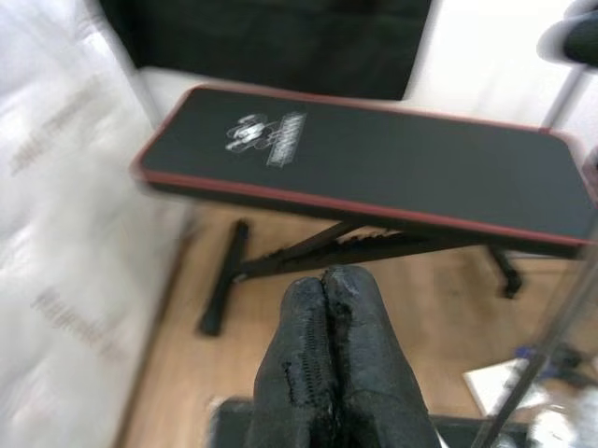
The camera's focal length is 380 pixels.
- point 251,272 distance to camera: 0.889 meters
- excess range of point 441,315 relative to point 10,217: 0.368 meters
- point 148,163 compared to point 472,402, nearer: Point 148,163
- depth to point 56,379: 0.560 meters
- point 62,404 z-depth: 0.572 meters
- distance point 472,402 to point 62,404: 0.740 meters
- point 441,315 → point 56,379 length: 0.767 meters
